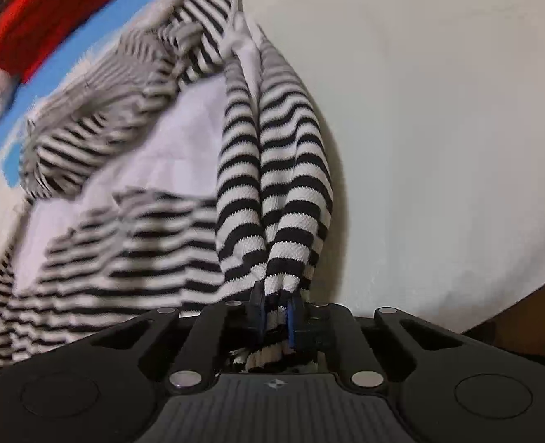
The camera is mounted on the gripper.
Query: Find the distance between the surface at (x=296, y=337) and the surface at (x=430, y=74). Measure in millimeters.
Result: My estimate is 223 mm.
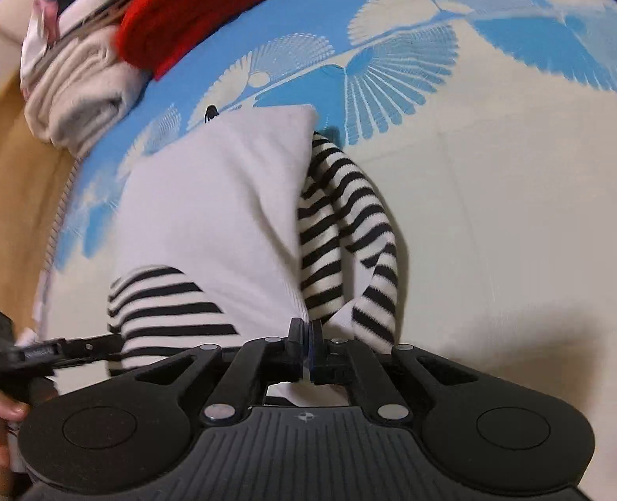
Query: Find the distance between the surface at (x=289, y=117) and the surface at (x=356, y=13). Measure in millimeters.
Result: My estimate is 291 mm.
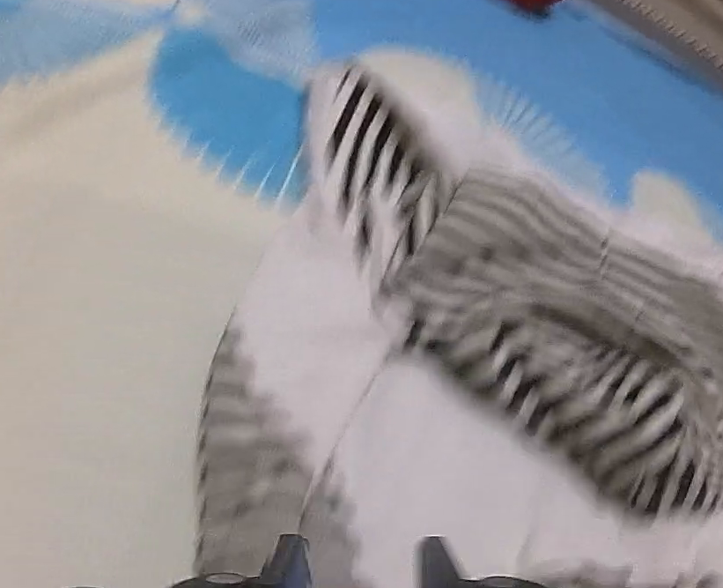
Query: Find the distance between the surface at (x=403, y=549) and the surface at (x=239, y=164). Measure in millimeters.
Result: My estimate is 245 mm.
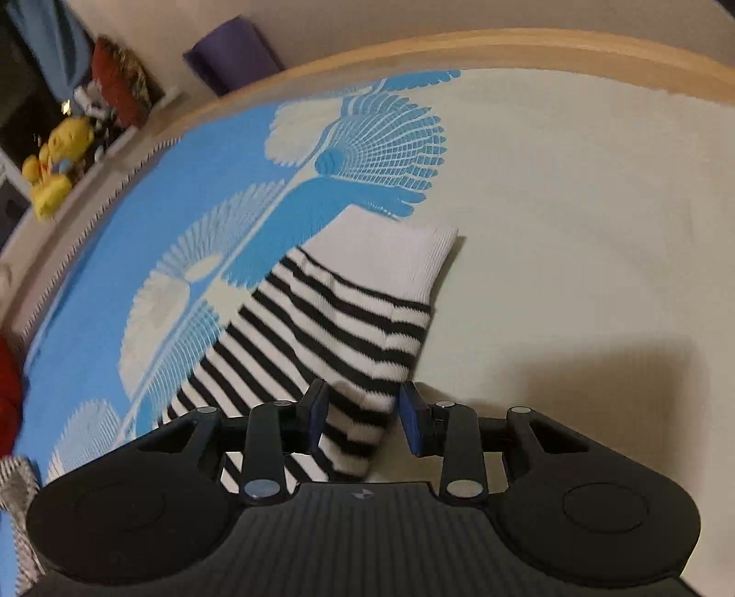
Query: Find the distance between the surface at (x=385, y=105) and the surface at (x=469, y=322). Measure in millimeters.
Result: My estimate is 276 mm.
